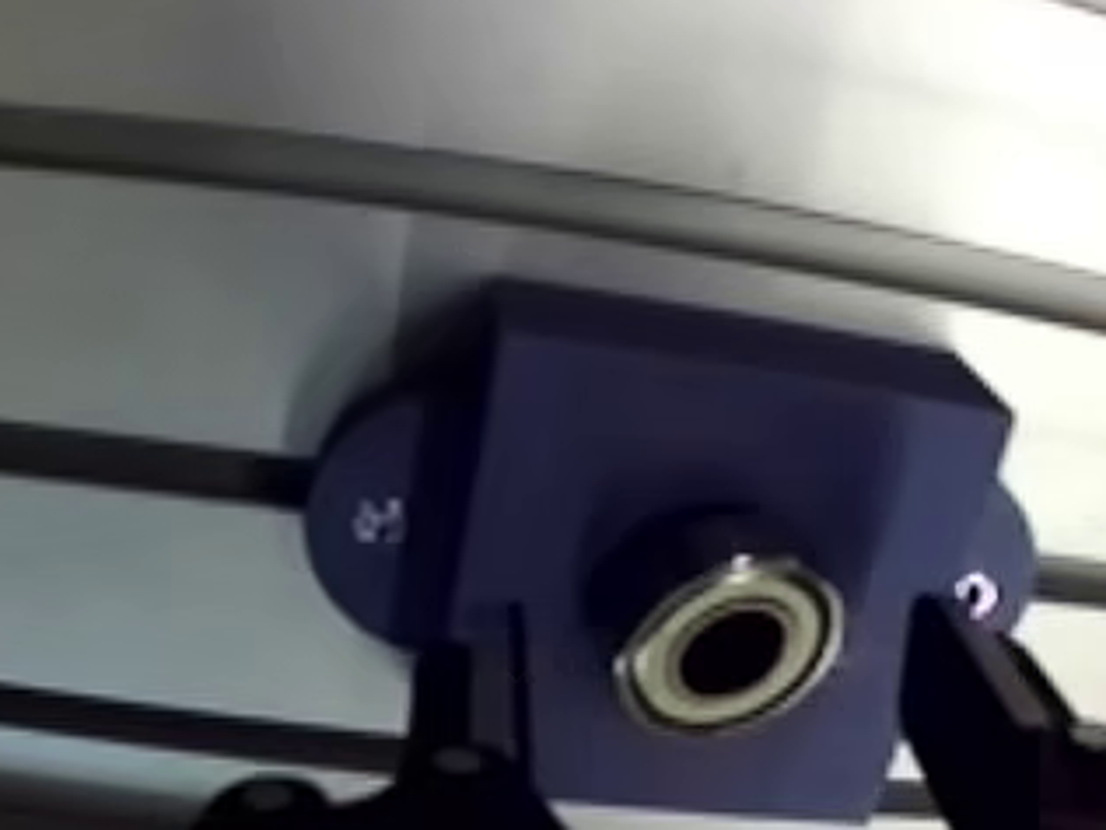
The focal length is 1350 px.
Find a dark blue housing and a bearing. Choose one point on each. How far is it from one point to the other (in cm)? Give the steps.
Dark blue housing: at (708, 457), depth: about 18.1 cm
Bearing: at (733, 646), depth: about 18.7 cm
Difference across the image: about 2.7 cm
Depth difference = 18.7 - 18.1 = 0.6 cm
Straight-line distance = sqrt(difference across the image^2 + depth difference^2) = sqrt(2.7^2 + 0.6^2) = 2.8 cm
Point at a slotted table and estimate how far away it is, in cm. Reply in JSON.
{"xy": [61, 264], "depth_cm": 18.9}
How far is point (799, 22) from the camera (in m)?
0.177
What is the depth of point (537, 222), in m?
0.192
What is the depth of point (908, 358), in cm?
19.2
